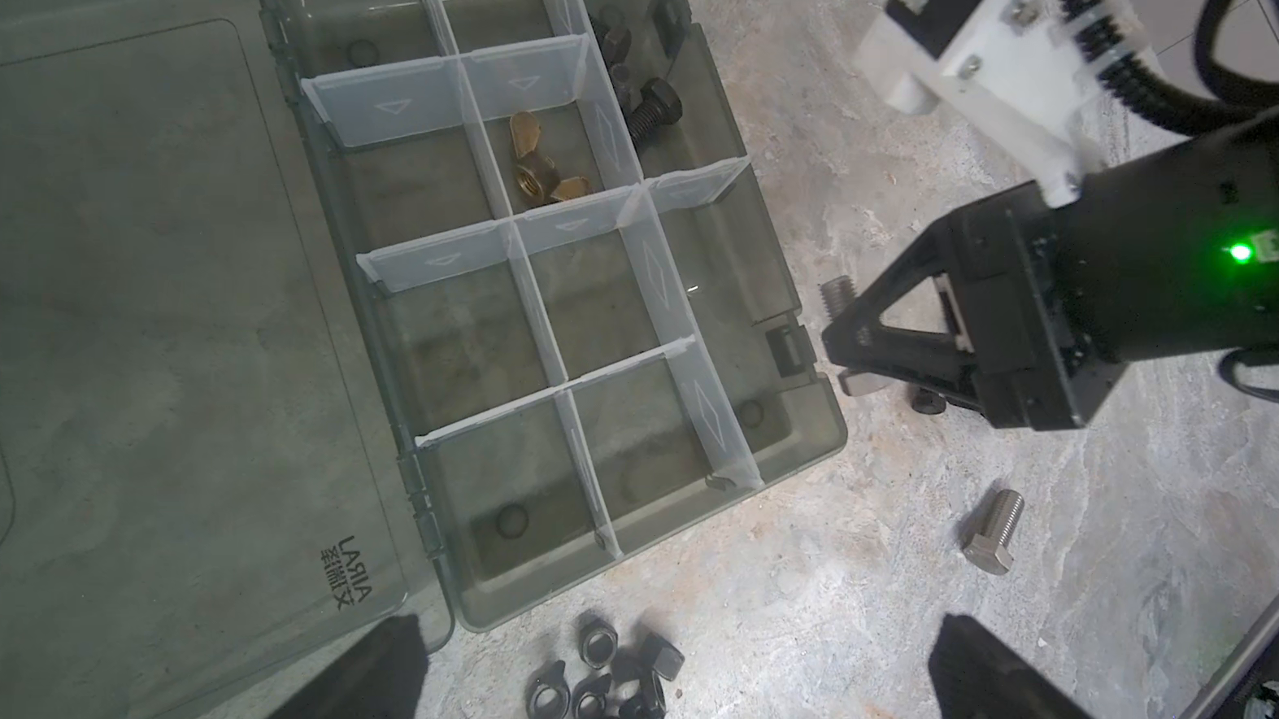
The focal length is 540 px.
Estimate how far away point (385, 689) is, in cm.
7.9
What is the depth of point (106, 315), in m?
0.235
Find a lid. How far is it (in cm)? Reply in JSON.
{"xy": [171, 531], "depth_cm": 22.9}
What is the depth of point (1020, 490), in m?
0.371
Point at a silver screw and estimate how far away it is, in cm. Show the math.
Position in the image: (989, 545)
Opposite edges: (981, 568), (1023, 498)
Size in pixels = sqrt((1023 - 981)^2 + (568 - 498)^2) = 82 px
True size ≈ 5.2 cm
Distance from the camera = focal length * true size / size in pixels = 540 * 5.2 / 82 = 34.2 cm
